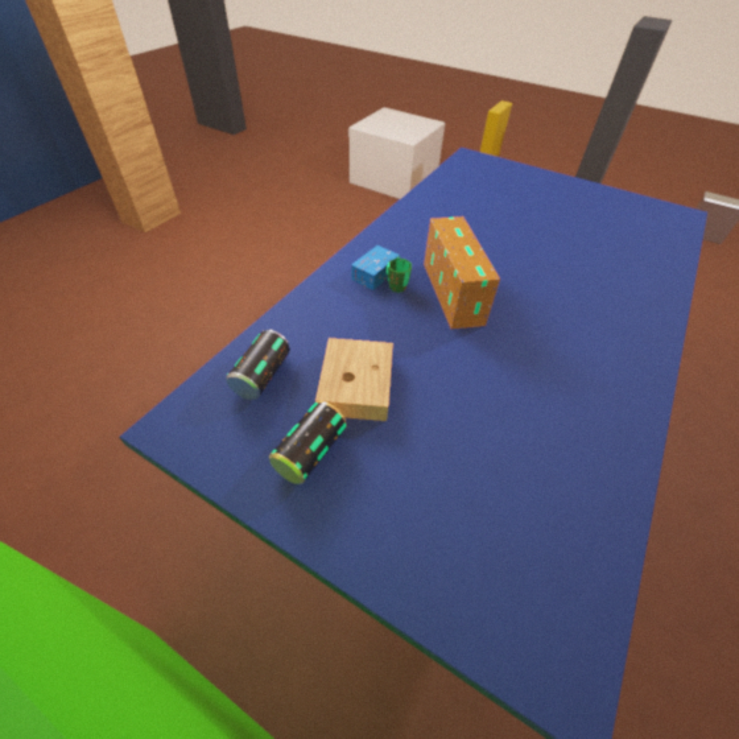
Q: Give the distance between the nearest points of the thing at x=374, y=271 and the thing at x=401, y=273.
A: approx. 1.1 cm
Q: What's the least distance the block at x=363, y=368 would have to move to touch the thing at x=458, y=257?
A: approx. 15.6 cm
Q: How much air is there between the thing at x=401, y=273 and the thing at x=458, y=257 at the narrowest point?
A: approx. 5.6 cm
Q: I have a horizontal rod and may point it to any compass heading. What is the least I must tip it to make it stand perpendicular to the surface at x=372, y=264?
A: approx. 89°
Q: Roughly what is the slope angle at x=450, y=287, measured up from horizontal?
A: approx. 90°
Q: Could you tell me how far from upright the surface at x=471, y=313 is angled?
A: approx. 0°
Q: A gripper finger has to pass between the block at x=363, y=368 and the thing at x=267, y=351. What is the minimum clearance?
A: approx. 7.0 cm
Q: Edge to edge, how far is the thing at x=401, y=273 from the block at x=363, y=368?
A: approx. 19.8 cm
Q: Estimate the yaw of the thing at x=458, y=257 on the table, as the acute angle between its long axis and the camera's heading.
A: approx. 11°
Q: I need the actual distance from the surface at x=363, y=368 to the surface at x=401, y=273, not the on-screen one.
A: approx. 27.5 cm
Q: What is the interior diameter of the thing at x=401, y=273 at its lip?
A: approx. 4.9 cm
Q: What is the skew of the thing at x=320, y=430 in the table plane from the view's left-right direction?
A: approx. 59°
